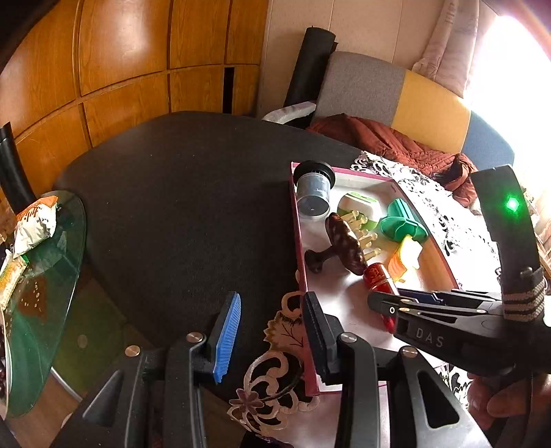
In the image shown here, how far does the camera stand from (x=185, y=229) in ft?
0.779

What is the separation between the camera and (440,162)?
570 millimetres

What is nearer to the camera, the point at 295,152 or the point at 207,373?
the point at 207,373

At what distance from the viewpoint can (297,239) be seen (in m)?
0.210

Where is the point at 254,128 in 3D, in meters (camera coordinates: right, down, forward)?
(-0.042, -0.287, 0.486)

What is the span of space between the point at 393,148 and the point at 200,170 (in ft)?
2.115

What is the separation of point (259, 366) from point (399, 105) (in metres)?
1.086

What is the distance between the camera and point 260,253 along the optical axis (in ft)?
0.732

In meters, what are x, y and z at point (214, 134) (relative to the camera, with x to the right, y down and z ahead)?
(-0.134, -0.252, 0.445)

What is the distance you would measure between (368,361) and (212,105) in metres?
1.200

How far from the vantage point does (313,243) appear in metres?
0.231

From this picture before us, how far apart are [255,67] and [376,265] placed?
1.407m

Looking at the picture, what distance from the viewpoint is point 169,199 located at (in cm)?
27.3

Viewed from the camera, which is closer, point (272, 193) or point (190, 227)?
point (190, 227)

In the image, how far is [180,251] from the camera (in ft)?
0.705

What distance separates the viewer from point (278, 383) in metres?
0.138

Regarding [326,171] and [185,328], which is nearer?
[185,328]
